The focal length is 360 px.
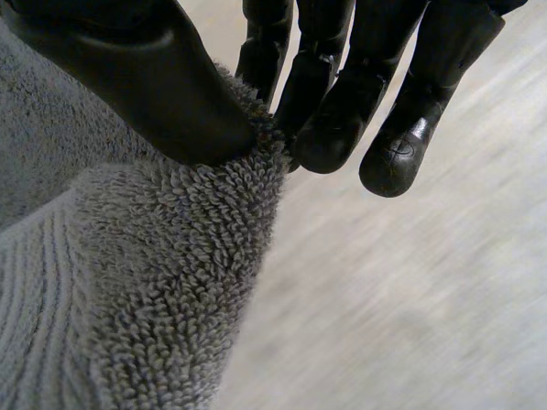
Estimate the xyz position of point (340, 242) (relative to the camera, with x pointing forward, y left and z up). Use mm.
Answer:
(529, -98, -54)

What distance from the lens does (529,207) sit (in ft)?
1.711

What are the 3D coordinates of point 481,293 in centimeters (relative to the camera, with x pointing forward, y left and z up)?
(49.4, -28.6, -12.1)

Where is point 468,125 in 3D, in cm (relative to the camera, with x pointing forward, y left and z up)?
(56.7, -31.0, 12.6)

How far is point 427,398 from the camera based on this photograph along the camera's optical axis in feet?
1.486

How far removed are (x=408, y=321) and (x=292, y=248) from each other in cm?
18.5

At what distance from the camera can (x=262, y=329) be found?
19.42 inches

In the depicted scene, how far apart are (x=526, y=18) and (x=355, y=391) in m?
0.679

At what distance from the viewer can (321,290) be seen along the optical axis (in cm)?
50.7

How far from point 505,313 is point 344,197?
0.872 feet

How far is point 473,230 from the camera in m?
0.520

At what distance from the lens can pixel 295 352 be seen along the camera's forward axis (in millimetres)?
479

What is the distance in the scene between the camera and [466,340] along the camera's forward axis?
0.474 meters

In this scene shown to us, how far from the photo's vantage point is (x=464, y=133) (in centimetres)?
56.3

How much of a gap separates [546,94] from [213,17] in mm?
574

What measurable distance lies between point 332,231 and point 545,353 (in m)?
0.314

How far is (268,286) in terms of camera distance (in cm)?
51.2

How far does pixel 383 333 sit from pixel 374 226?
0.149m
